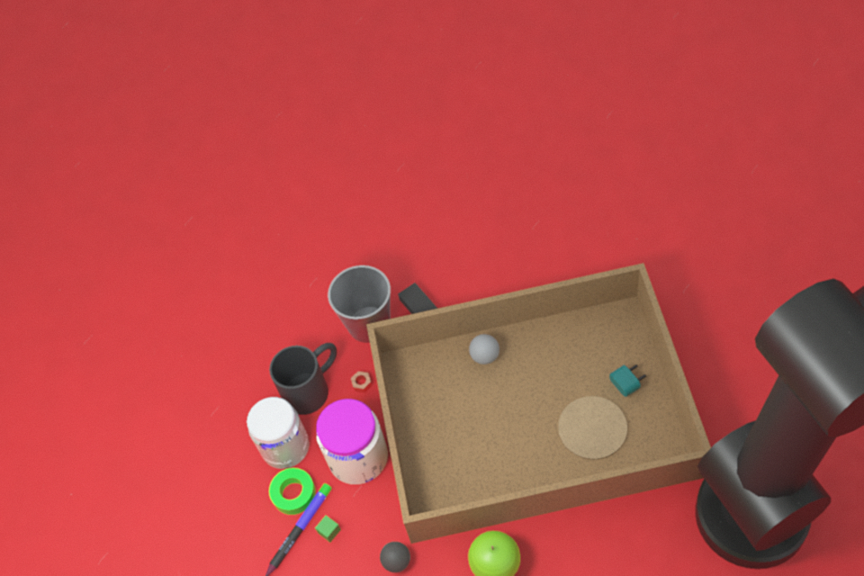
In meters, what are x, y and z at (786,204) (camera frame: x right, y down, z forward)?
(0.537, -0.126, 1.671)

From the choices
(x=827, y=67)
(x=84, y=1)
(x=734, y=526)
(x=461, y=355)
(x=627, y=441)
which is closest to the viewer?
(x=734, y=526)

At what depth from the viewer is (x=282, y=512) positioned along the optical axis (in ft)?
4.891

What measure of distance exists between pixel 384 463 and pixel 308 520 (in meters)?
0.128

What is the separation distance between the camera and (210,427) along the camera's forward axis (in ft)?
5.160

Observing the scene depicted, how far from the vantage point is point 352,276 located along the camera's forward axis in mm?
1594

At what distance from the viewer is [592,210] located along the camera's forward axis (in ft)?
5.591

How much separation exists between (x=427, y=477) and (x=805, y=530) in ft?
1.601

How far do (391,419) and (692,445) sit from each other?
1.317ft

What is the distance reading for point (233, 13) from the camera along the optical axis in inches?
79.80

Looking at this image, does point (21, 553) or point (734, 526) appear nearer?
point (734, 526)

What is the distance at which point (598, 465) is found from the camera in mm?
1475

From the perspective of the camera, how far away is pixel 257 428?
145.6cm

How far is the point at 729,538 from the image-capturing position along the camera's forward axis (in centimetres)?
137.1

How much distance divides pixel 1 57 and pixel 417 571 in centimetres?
126.2

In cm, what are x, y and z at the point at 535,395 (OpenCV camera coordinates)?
(14.4, 15.0, 154.1)

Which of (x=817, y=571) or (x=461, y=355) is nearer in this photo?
(x=817, y=571)
